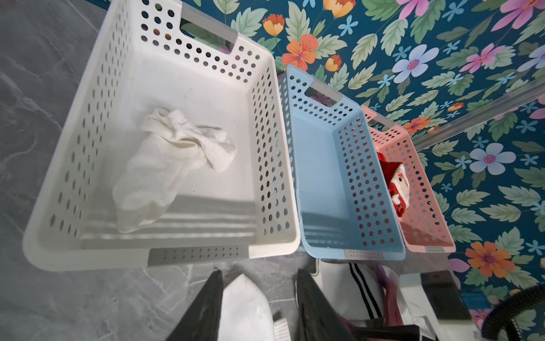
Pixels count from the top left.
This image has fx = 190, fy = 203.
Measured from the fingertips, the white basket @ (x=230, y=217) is 172mm away.
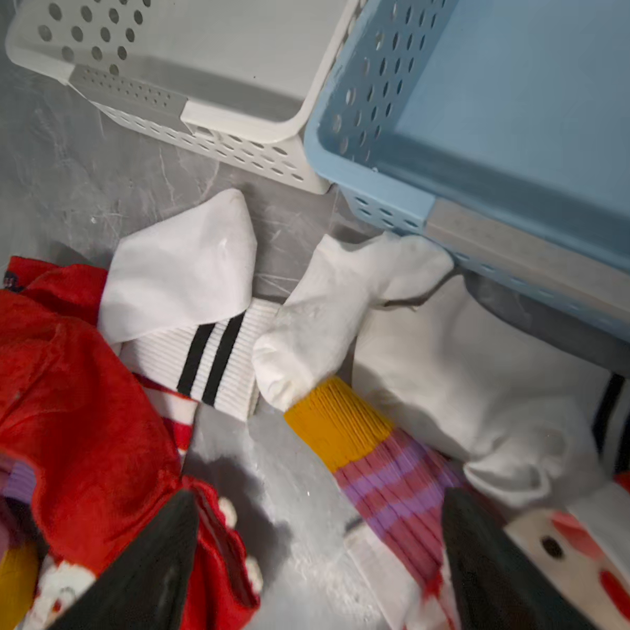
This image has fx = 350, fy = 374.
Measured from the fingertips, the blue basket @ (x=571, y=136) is 238mm away.
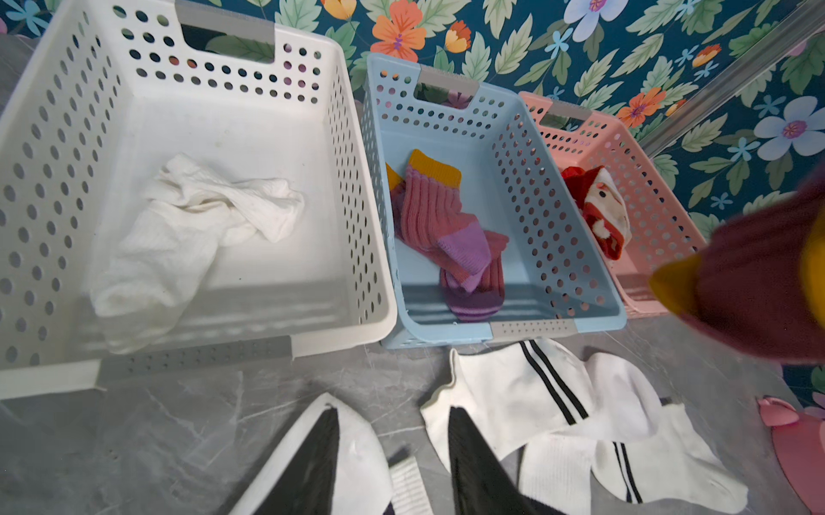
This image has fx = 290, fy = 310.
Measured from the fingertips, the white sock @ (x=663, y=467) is 364mm away.
